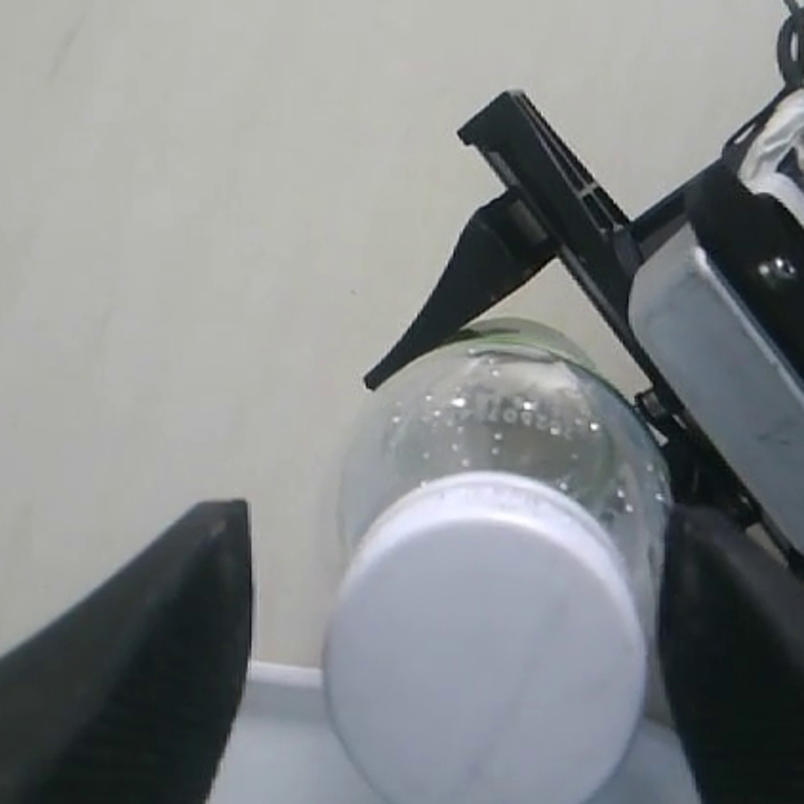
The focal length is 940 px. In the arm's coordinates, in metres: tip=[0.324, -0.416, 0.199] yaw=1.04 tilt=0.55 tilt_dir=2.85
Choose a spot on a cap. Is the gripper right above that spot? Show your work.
Cap: pixel (482, 654)
Going straight down, the gripper lands at: (468, 573)
Gap right in the image ~ 0.002 m
Gap up in the image ~ -0.011 m
Image right, in the arm's axes = (cos(yaw), sin(yaw)) = (cos(1.04), sin(1.04)) = (0.506, 0.862)
Image up, in the arm's axes = (-sin(yaw), cos(yaw)) = (-0.862, 0.506)
Move = gap right * image right + gap up * image up = 0.002 * (0.506, 0.862) + (-0.011) * (-0.862, 0.506) = (0.010, -0.004) m
New position = tip + move = (0.324, -0.416) + (0.010, -0.004) = (0.334, -0.420) m
Distance to move = sqrt(0.010**2 + (-0.004)**2) = 0.011 m
Lined up (within 0.02 m)? 0.011 < 0.02, so yes
